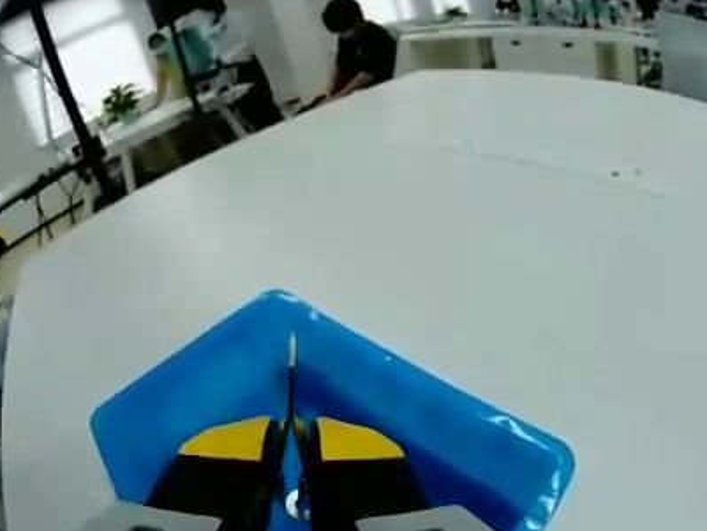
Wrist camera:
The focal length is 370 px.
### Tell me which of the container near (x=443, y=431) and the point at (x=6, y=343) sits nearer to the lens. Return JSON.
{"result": "container near (x=443, y=431)"}

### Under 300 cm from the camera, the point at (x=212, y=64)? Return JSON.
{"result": true}

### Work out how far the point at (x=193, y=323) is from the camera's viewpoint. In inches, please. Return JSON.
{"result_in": 10.6}

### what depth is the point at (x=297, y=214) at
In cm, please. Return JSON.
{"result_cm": 38.7}

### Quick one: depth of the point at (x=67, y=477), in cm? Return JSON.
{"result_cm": 15.4}

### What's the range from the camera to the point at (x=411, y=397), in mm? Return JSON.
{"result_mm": 140}

